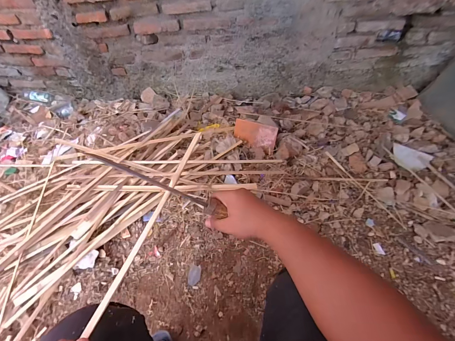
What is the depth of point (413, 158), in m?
1.081
